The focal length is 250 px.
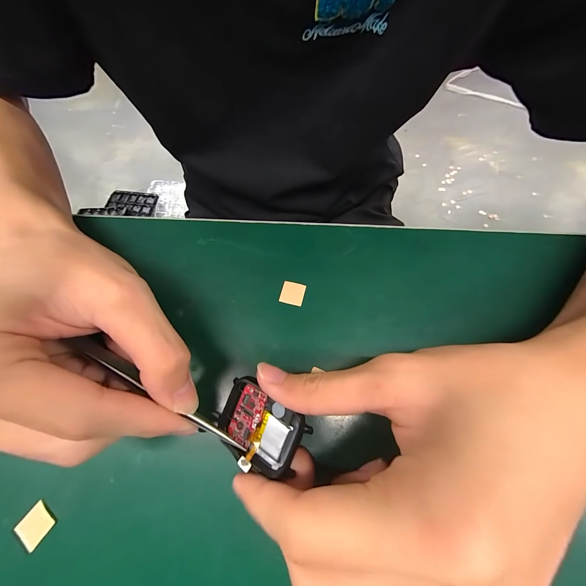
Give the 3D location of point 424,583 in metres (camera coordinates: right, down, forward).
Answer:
(0.034, 0.075, 0.065)

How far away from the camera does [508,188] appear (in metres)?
1.119

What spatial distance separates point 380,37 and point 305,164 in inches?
5.49

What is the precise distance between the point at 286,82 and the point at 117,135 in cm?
159.0

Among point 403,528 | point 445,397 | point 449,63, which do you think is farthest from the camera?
point 449,63

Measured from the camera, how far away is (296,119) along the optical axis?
0.285 metres

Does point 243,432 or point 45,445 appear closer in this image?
point 45,445

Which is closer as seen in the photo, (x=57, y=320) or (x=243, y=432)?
(x=57, y=320)

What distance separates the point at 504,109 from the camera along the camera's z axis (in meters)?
1.174

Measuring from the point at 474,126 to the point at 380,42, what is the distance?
1.434m

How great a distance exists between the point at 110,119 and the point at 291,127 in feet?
5.365

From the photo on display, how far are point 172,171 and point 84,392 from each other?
1330 mm

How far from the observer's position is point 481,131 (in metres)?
1.209

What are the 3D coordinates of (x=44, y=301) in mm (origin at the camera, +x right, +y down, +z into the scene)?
(-103, 3, 104)

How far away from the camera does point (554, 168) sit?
1.180 meters

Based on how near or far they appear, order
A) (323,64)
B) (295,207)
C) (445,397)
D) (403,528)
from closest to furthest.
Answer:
1. (403,528)
2. (445,397)
3. (323,64)
4. (295,207)

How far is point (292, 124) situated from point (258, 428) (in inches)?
12.22

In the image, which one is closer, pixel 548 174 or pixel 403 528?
pixel 403 528

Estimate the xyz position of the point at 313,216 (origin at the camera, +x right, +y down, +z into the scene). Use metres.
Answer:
(0.031, -0.116, 0.380)

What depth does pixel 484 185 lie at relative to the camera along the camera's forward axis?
3.715 ft

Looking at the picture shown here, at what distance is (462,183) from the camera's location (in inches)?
44.97

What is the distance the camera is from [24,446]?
98 millimetres

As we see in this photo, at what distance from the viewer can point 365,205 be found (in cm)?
38.1
